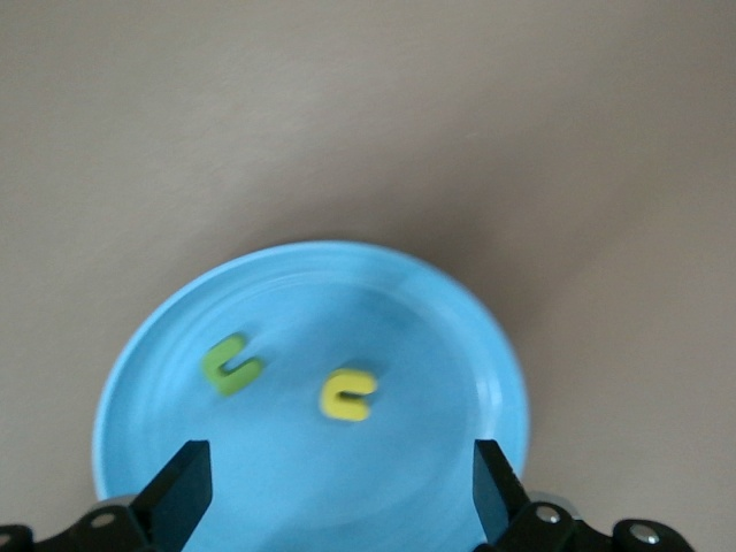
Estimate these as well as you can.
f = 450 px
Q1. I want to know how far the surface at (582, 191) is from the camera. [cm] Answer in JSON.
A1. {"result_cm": 23.0}

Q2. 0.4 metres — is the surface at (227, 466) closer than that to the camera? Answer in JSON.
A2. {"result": true}

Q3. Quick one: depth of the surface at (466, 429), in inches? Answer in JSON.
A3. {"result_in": 9.0}

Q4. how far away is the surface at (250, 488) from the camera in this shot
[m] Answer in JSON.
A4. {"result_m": 0.220}

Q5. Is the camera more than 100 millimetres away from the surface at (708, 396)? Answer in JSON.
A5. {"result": true}

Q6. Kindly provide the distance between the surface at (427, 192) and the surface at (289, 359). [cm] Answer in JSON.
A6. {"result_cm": 10.5}

